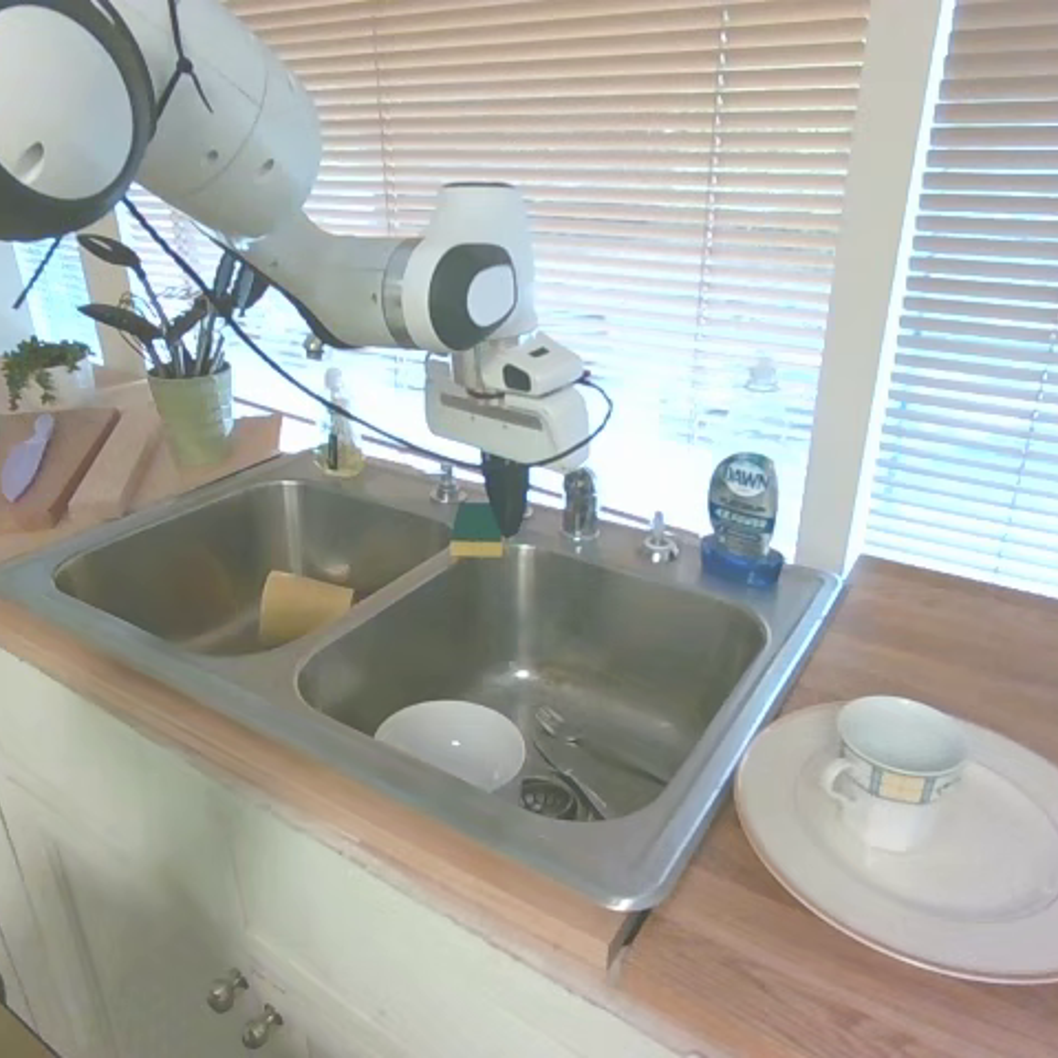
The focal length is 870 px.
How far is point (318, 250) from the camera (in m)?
0.71
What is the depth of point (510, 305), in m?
0.73
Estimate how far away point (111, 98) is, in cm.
35.7
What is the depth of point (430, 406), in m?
0.90
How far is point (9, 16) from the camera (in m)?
0.32
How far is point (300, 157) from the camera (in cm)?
51.1
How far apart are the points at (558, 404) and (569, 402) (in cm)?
1.3
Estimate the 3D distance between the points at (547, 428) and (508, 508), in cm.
12.8
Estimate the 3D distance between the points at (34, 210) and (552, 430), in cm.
49.1
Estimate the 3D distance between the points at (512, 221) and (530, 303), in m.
0.08
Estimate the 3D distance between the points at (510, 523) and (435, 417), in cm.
13.5
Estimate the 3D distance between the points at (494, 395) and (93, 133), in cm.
49.2
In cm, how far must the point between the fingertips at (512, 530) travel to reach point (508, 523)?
2.0
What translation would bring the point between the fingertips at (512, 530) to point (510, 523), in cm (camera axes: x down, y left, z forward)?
-0.7, 0.3, -2.1
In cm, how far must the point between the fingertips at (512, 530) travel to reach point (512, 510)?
3.6
